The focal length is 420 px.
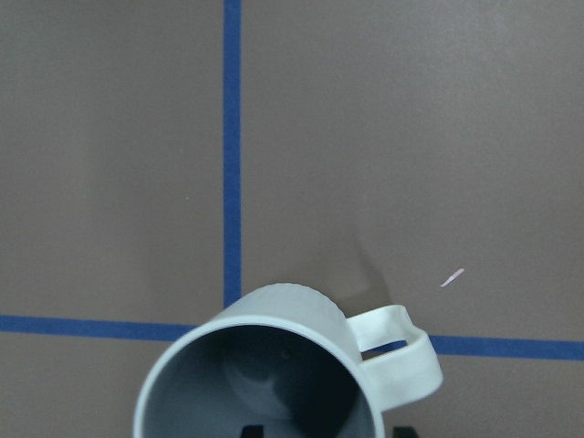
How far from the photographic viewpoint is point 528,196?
0.223 m

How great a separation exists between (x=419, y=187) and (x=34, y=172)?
0.726ft

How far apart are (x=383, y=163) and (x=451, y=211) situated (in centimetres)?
4.4

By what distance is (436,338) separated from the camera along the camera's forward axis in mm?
226

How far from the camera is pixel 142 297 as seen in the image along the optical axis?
241 millimetres

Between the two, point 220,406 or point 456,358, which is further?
point 456,358

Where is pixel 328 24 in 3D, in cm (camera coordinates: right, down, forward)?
(2.0, -10.7, 23.3)

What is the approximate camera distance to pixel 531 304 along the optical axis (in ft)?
0.729

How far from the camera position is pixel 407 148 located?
0.750 ft

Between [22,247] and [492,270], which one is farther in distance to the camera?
[22,247]

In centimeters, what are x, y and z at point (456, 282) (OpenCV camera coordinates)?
(8.7, 3.5, 22.6)

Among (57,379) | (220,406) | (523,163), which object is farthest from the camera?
(57,379)

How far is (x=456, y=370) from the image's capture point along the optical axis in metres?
0.225

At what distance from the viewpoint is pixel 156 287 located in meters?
0.240

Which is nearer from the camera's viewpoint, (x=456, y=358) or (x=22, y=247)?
(x=456, y=358)

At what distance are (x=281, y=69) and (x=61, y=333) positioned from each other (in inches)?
7.78

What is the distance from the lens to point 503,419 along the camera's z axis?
223 mm

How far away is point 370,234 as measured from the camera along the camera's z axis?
0.230 metres

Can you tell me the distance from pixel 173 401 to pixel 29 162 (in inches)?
6.74

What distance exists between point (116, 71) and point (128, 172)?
5.9 centimetres

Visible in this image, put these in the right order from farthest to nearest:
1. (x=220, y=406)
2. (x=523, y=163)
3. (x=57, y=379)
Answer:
(x=57, y=379), (x=523, y=163), (x=220, y=406)

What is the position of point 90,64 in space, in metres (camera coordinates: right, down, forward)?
(-0.118, -0.089, 0.245)

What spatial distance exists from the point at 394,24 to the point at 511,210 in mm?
118
